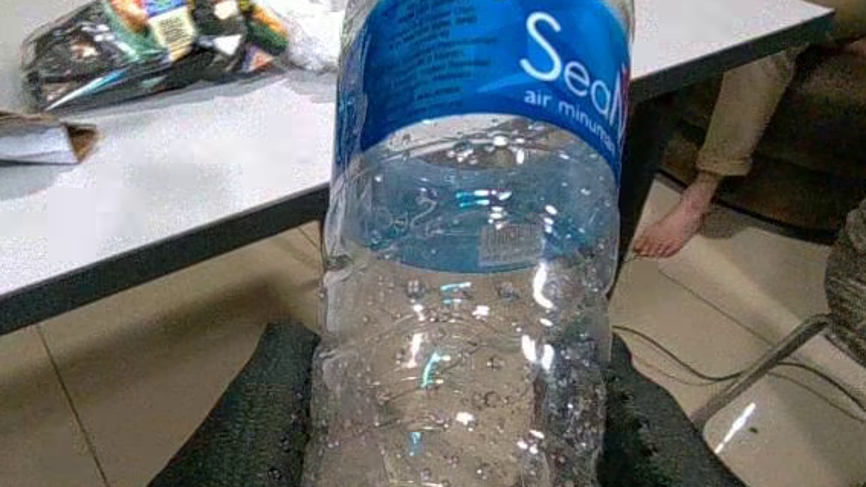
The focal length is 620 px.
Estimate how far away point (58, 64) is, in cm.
28.5
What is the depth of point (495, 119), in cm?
8.2
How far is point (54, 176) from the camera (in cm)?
25.6
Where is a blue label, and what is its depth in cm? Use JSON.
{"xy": [475, 35], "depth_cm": 8.4}
